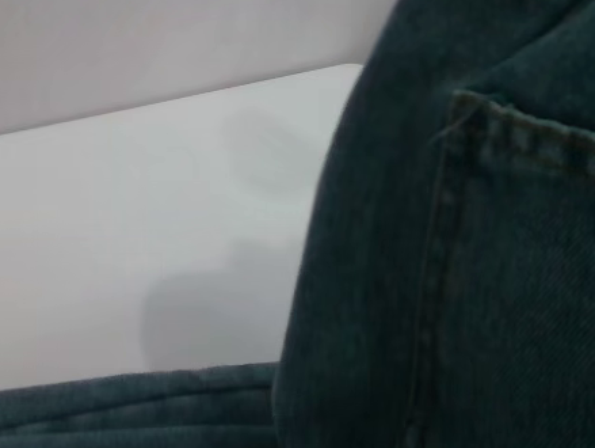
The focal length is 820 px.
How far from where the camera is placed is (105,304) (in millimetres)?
310

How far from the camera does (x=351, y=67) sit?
62.6 cm

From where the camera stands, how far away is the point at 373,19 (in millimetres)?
653

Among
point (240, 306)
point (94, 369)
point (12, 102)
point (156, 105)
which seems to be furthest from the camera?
point (156, 105)

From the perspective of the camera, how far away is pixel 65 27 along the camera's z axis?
394 millimetres

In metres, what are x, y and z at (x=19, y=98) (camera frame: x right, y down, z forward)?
(-0.136, -0.062, 0.397)

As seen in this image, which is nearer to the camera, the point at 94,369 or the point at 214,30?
the point at 94,369

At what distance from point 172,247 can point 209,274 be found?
0.022 m

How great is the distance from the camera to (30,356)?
0.276 metres

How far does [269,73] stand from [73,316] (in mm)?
313

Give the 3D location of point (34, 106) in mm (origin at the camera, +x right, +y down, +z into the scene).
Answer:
(-132, -59, 408)

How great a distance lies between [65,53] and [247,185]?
11.2 cm

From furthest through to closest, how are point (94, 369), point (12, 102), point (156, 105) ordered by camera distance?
point (156, 105) → point (12, 102) → point (94, 369)

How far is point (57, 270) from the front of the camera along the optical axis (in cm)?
31.8

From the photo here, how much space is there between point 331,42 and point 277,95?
0.334ft

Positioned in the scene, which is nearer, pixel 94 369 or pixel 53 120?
pixel 94 369

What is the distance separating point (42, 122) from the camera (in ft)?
1.379

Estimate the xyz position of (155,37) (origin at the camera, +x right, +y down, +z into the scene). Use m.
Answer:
(-0.079, -0.103, 0.450)

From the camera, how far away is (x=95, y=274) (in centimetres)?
32.3

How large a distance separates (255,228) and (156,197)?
4.9 cm

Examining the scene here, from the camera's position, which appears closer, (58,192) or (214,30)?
(58,192)

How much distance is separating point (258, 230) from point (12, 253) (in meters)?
0.116

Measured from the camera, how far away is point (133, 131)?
17.11 inches
